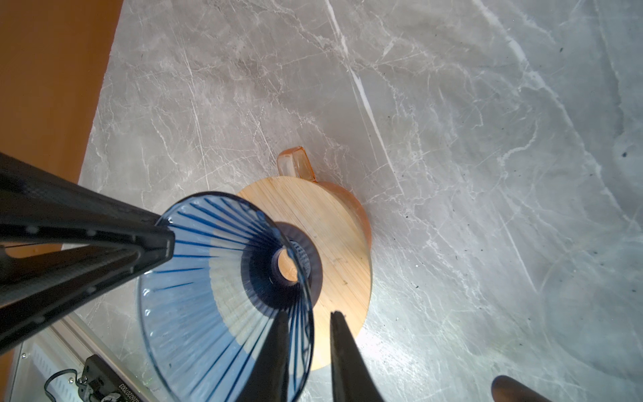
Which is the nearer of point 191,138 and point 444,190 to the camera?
point 444,190

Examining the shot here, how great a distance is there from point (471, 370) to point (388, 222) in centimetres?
13.8

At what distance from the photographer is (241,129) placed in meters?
0.282

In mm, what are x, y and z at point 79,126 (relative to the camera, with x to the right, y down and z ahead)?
(-408, -110, 393)

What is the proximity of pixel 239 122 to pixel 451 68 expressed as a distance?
0.234m

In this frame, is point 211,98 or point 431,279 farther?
point 211,98

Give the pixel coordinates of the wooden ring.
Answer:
(337, 226)

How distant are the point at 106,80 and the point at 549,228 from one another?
602 mm

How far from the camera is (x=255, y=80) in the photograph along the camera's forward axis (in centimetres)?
27.7

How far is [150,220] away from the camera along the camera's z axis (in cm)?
11.2

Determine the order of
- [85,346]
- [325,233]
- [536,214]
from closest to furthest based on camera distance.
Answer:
[325,233], [536,214], [85,346]

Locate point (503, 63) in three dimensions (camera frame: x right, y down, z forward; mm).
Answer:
(165, -106, 195)

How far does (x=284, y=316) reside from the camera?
9.3cm

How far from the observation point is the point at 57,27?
0.339 metres

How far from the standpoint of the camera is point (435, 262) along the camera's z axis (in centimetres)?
21.0

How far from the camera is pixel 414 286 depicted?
0.215 m

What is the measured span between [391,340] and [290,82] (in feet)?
0.914

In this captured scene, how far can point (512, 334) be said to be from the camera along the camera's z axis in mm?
190
